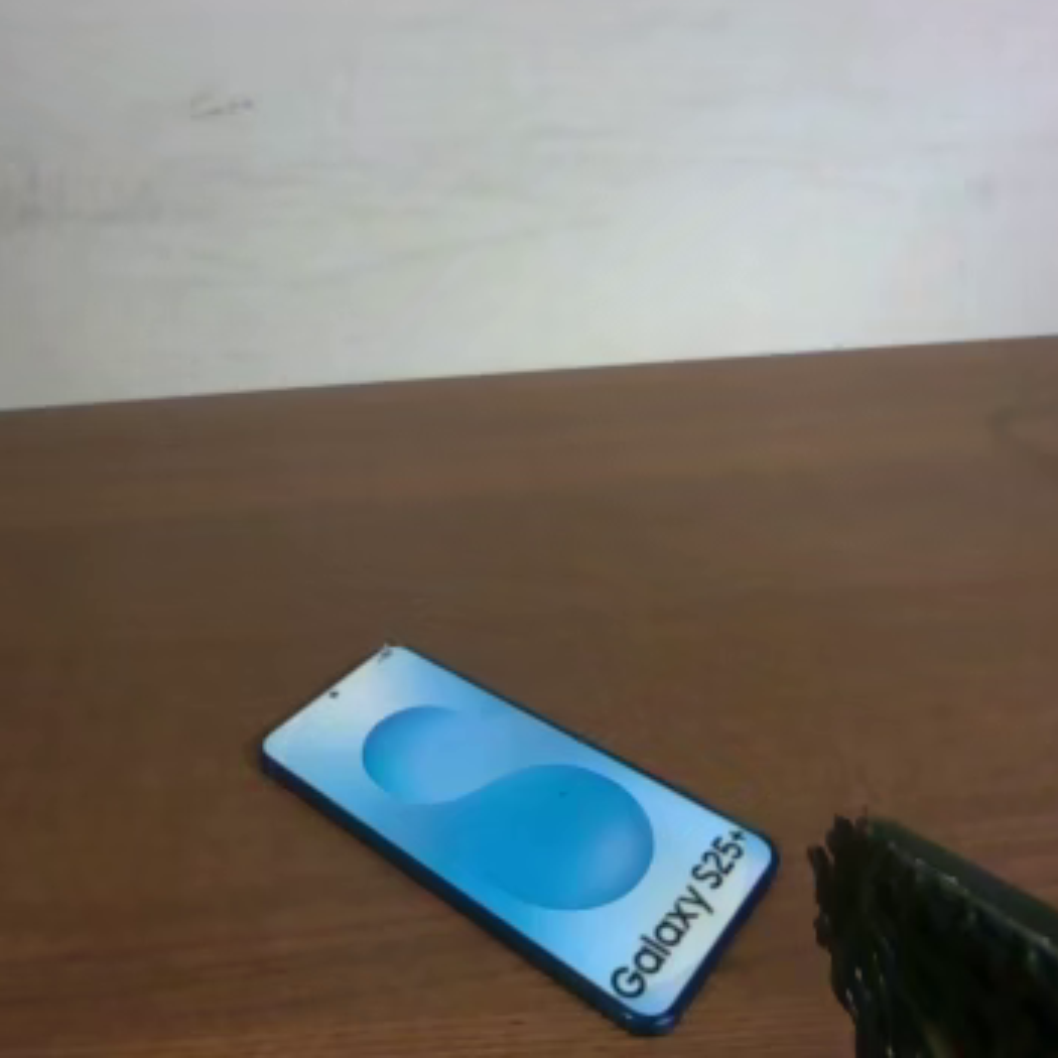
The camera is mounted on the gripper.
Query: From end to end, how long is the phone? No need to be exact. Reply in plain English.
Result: 6 inches or so.
